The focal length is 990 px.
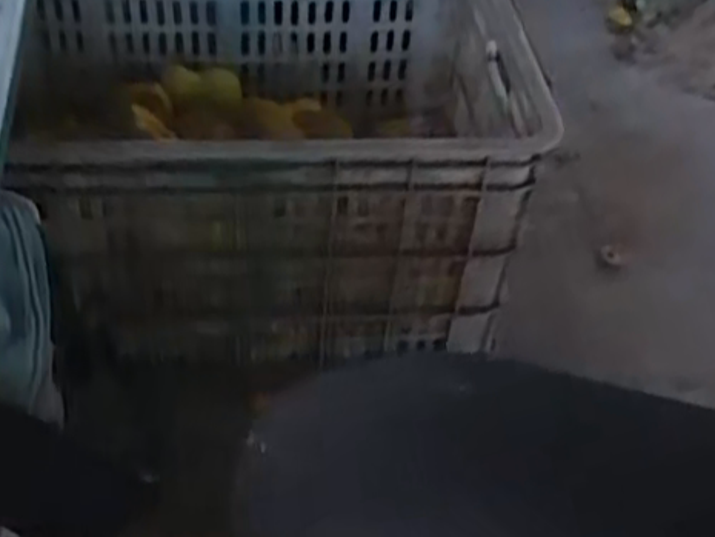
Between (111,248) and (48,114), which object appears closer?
(111,248)

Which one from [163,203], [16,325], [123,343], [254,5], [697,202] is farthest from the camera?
[697,202]

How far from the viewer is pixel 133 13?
38.97 inches

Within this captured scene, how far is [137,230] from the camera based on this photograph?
31.46 inches

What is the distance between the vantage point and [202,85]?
0.99 meters

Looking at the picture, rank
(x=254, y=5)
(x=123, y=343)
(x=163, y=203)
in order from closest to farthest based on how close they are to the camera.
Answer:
(x=163, y=203) → (x=123, y=343) → (x=254, y=5)

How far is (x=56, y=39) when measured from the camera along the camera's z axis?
0.98 metres

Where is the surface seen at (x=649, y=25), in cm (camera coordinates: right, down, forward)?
(44.6, -37.1, 155.5)

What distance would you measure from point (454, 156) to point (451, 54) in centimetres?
38.8

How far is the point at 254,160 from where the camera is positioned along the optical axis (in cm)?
75.1

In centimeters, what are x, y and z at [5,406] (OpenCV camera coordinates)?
(-18.7, 7.3, 51.3)

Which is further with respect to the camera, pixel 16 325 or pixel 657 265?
pixel 657 265

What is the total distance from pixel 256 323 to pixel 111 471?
0.32m

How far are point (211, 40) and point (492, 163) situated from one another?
0.35 metres

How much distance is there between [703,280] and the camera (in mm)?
1069

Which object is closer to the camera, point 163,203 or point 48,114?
point 163,203

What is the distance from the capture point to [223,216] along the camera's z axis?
2.650 ft

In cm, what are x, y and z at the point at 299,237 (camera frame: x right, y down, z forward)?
(-5.0, -2.6, 84.0)

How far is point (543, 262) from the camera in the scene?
1143 mm

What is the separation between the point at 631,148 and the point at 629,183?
0.07 metres

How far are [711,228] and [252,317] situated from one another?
0.56m

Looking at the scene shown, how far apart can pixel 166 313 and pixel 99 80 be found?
249mm

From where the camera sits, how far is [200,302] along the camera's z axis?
86.5 cm
